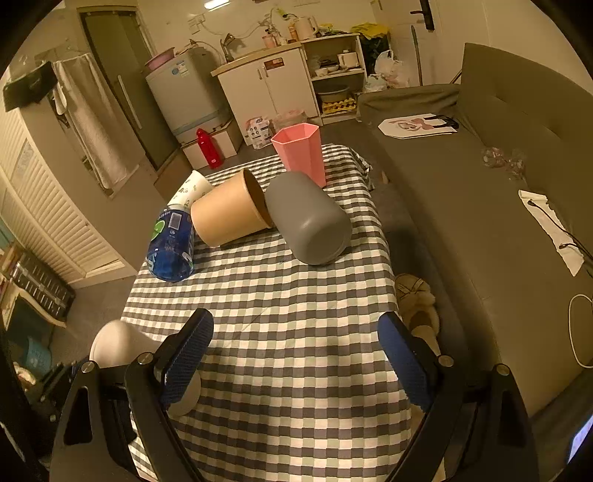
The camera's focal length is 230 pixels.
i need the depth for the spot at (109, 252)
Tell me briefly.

From the viewpoint of this photo, the spot at (109, 252) is 106.9 cm away.

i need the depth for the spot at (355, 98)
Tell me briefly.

From the viewpoint of this photo, the spot at (355, 98) is 166.9 cm away.

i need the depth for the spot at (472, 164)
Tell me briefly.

From the viewpoint of this photo, the spot at (472, 164) is 57.6 cm away.

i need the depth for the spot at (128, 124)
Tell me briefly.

From the viewpoint of this photo, the spot at (128, 124) is 107.0 cm away.

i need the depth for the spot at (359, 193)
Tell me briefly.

From the viewpoint of this photo, the spot at (359, 193) is 31.3 cm away.

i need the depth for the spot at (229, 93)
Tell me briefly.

From the viewpoint of this photo, the spot at (229, 93) is 151.8 cm away.

